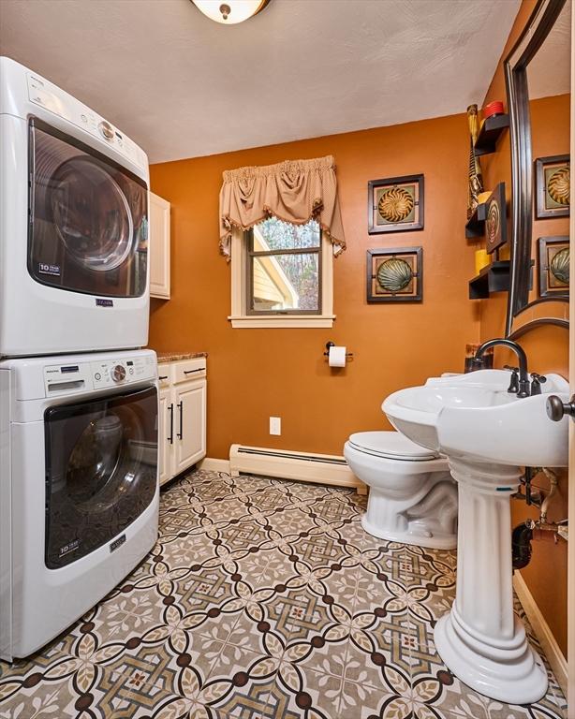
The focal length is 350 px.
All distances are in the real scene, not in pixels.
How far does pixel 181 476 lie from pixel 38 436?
5.14 feet

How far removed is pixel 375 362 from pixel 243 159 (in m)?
1.72

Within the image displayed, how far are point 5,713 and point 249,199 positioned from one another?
8.34 feet

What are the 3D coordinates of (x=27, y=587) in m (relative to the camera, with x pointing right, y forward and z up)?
(-0.75, 1.00, -0.66)

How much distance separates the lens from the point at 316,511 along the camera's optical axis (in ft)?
6.56

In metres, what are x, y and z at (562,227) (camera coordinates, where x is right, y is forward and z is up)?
(0.86, 1.08, 0.41)

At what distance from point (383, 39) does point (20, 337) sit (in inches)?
75.3

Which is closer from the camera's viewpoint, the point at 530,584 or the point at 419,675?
the point at 419,675

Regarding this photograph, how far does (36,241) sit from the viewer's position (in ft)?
3.44

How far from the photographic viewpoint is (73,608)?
113cm

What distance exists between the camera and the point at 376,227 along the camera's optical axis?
2213 mm

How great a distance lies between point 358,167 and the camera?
2.25 meters

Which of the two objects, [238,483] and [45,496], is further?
[238,483]

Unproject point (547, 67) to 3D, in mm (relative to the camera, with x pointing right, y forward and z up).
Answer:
(851, 1130, 955)

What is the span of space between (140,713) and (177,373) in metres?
1.58

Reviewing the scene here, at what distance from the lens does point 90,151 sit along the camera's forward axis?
4.03ft

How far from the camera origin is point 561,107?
102 centimetres

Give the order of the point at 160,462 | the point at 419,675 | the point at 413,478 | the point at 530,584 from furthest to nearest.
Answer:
the point at 160,462, the point at 413,478, the point at 530,584, the point at 419,675

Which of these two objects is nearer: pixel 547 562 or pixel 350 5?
pixel 547 562

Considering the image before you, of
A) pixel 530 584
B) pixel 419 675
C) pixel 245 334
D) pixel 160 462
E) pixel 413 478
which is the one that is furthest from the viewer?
pixel 245 334

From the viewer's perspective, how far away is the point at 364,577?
145 cm

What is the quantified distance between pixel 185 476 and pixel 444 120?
2.87m

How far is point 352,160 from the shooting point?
2.26 m
